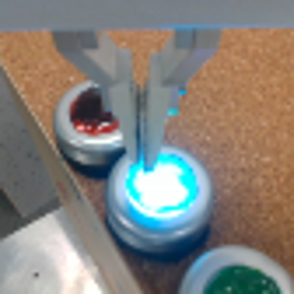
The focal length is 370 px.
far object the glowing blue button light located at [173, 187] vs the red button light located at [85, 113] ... the red button light
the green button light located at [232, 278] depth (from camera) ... 0.194 meters
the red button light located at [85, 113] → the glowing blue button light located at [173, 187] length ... 0.083 meters
